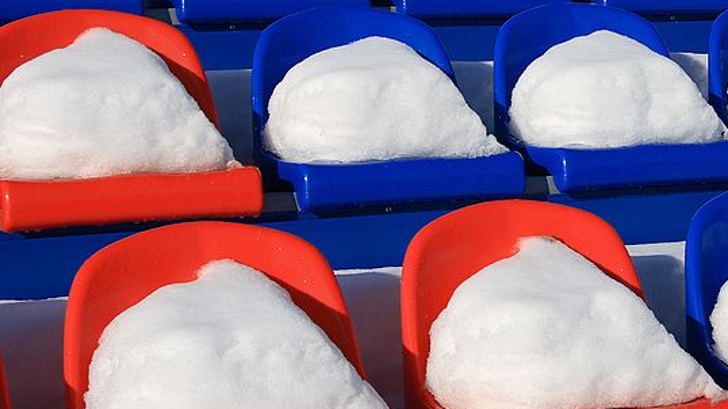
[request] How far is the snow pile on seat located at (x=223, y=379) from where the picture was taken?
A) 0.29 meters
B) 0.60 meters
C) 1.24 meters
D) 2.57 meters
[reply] D
